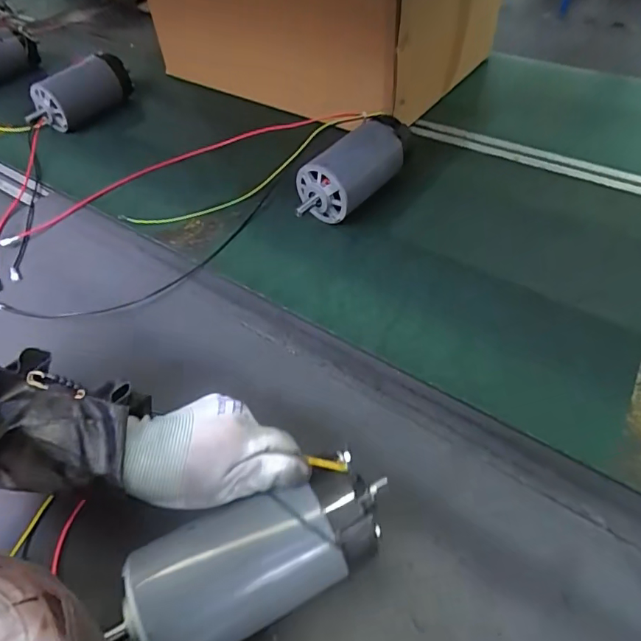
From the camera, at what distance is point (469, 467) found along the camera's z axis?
1.300ft

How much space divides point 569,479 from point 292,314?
30.0 cm

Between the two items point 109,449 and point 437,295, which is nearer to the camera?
point 109,449

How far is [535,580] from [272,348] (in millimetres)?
297

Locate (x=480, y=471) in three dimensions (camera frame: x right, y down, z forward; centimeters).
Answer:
(13.2, 12.4, 39.3)

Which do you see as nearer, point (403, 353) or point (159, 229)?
point (403, 353)

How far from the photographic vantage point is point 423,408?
1.433 feet

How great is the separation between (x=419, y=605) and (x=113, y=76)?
910 millimetres

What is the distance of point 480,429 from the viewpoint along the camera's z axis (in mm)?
421

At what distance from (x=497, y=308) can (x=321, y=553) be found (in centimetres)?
31.3

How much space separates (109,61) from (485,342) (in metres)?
0.792

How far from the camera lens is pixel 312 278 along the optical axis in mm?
543

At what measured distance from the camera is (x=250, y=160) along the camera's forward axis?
2.528 feet

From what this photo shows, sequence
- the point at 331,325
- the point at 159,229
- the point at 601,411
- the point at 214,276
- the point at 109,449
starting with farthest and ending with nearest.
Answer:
1. the point at 159,229
2. the point at 214,276
3. the point at 331,325
4. the point at 601,411
5. the point at 109,449

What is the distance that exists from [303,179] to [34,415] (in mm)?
415

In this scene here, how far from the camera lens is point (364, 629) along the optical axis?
0.331 metres

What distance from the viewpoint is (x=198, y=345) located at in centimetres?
50.9

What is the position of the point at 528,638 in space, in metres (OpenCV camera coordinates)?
(0.139, 0.212, 0.320)

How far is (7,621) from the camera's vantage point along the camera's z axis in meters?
0.194

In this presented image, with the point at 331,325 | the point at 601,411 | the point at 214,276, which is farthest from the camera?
the point at 214,276

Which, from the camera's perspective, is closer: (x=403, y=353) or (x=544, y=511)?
(x=544, y=511)

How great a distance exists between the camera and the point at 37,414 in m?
0.310

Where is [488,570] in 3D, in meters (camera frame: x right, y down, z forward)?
(0.121, 0.181, 0.347)
